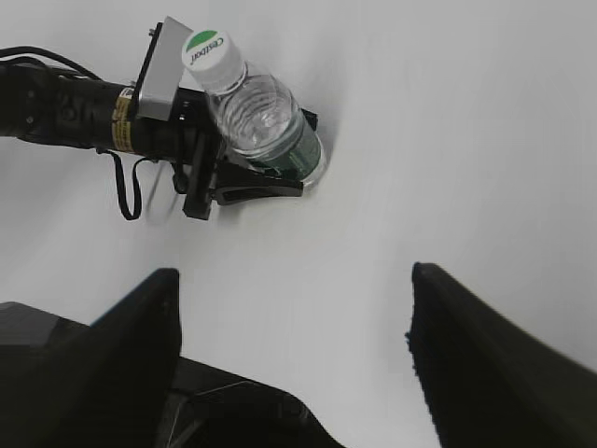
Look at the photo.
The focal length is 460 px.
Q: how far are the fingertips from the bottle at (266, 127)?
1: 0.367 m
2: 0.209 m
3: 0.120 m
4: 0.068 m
2

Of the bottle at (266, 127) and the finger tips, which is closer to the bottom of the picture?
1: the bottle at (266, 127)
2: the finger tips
2

